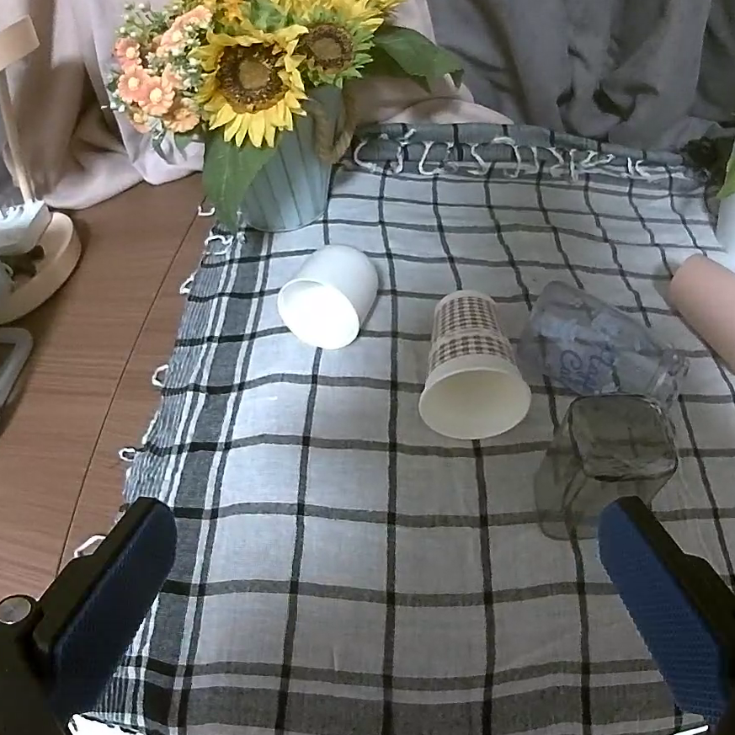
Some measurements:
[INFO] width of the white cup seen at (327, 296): 8.6 centimetres.
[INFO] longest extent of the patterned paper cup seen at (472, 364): 10.3 centimetres.
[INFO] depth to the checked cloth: 30.7 centimetres.
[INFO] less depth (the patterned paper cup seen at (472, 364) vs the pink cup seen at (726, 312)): The patterned paper cup.
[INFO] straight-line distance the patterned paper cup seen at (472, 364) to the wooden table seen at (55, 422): 35.0 centimetres.
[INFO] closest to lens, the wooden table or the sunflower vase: The wooden table.
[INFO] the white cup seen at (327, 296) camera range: 38.9 centimetres.
